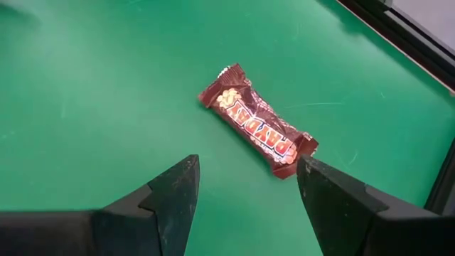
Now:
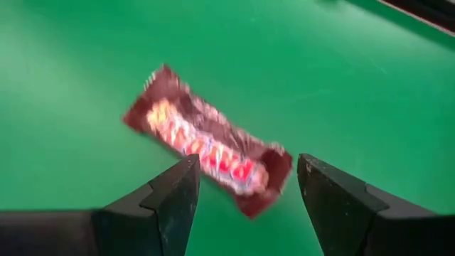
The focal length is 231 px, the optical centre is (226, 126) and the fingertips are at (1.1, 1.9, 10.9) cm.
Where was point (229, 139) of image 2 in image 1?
[275, 124]
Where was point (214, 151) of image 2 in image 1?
[265, 130]
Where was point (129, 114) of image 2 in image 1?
[204, 96]
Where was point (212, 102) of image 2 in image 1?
[263, 97]
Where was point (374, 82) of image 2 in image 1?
[373, 101]
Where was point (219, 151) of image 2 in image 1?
[268, 130]
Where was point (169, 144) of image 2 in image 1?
[233, 121]
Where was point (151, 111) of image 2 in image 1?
[222, 95]
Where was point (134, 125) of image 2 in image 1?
[207, 104]
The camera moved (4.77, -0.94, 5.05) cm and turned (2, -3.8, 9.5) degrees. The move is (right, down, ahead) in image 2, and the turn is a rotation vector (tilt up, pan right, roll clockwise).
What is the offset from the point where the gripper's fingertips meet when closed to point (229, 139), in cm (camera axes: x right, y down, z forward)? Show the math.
Match in image 1: (275, 124)
Lens distortion: small
Corrected for the turn = (275, 124) rotated by (-2, 3.8, -9.5) degrees = (291, 123)
Disparity in x = 291 - 229 = 62 px
Pixels from centre = 291 - 226 = 65 px
Depth = (focal length × move right - pixels from centre × move ahead) / disparity = (231 × 4.77 - 65 × 5.05) / 62 = (1101.87 - 328.25) / 62 = 773.62 / 62 = 12.5 cm
Right of the camera = (x - centre x) × depth / focal length = (229 - 226) × 12.5 / 231 = 0.2 cm
Down from the camera = (y - centre y) × depth / focal length = (139 - 126) × 12.5 / 231 = 0.7 cm
Offset = (right, down, depth) - fingertips = (0.2, 0.7, 12.5) - (1.1, 1.9, 10.9) = (-0.9, -1.2, 1.6) cm
If I closed now, would that point be between the fingertips? no
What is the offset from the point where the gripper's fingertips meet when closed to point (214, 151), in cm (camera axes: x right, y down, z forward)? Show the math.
Match in image 1: (265, 130)
Lens distortion: small
Corrected for the turn = (265, 130) rotated by (-2, 3.8, -9.5) degrees = (282, 130)
Disparity in x = 282 - 214 = 68 px
Pixels from centre = 282 - 226 = 56 px
Depth = (focal length × move right - pixels from centre × move ahead) / disparity = (231 × 4.77 - 56 × 5.05) / 68 = (1101.87 - 282.8) / 68 = 819.07 / 68 = 12.0 cm
Right of the camera = (x - centre x) × depth / focal length = (214 - 226) × 12.0 / 231 = -0.6 cm
Down from the camera = (y - centre y) × depth / focal length = (151 - 126) × 12.0 / 231 = 1.3 cm
Offset = (right, down, depth) - fingertips = (-0.6, 1.3, 12.0) - (1.1, 1.9, 10.9) = (-1.7, -0.6, 1.1) cm
If I closed now, would that point be between the fingertips? maybe
